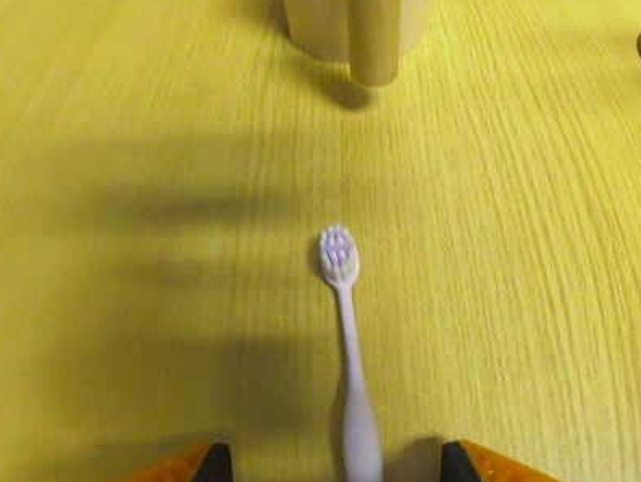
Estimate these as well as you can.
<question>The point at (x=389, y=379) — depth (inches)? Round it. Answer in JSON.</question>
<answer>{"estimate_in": 6}</answer>
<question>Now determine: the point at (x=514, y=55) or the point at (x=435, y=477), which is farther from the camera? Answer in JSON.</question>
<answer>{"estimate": "point at (x=514, y=55)"}</answer>
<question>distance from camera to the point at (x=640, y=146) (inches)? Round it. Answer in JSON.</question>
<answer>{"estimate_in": 8}</answer>
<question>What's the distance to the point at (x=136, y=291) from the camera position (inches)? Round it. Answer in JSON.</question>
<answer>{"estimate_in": 7}</answer>
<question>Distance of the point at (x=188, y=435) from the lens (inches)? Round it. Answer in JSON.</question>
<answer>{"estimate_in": 6}</answer>
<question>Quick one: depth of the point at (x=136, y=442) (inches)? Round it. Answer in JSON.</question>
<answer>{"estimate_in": 6}</answer>
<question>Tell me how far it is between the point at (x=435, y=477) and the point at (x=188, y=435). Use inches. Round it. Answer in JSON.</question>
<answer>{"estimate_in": 3}</answer>
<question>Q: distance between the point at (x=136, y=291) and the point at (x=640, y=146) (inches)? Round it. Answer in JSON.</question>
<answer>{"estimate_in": 9}</answer>
